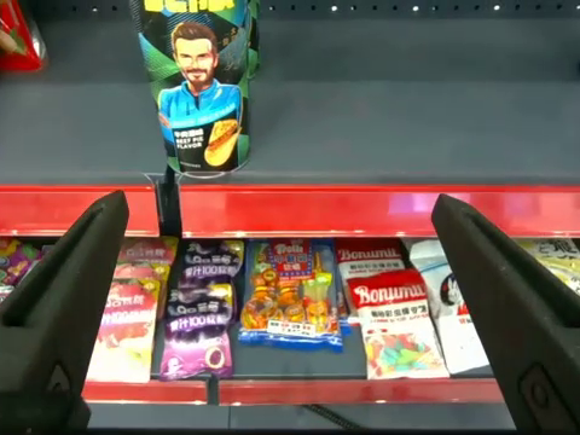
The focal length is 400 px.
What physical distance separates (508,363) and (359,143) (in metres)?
0.251

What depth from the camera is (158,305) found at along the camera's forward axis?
0.628m

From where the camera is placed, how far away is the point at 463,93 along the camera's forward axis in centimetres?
39.2

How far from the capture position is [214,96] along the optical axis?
0.245 m

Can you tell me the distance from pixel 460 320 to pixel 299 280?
260 mm

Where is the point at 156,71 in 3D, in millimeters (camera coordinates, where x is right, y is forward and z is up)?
(-82, 238, 89)

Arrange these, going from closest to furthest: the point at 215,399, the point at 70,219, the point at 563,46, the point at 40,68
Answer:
the point at 70,219, the point at 40,68, the point at 563,46, the point at 215,399

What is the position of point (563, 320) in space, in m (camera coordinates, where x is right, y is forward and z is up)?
(0.058, 0.091, -0.022)

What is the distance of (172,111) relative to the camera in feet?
0.830

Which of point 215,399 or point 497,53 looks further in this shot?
point 215,399

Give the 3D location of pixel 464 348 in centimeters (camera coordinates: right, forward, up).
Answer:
(26.7, 64.1, -20.3)

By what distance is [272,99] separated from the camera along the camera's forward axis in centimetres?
36.6

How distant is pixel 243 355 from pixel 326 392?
13.7cm

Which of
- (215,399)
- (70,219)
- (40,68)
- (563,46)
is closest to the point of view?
(70,219)

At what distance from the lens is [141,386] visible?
0.571m

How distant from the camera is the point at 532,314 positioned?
0.286 feet

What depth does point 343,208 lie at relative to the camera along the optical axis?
0.299m

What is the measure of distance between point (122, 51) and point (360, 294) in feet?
1.599

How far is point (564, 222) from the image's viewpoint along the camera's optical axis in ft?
1.041

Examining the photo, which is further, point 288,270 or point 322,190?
point 288,270

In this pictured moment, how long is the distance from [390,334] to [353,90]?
40.2 centimetres

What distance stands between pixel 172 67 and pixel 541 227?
287 millimetres

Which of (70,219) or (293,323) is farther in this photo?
(293,323)
